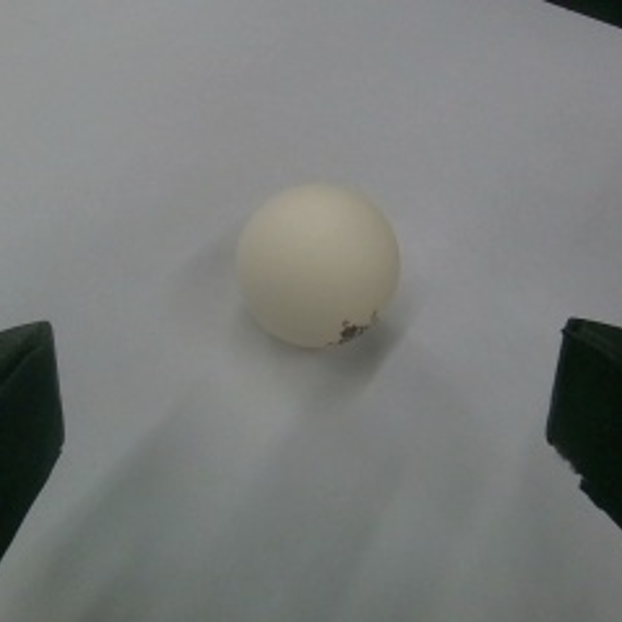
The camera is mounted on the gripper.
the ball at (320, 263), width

38 mm

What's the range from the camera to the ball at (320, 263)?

124 mm

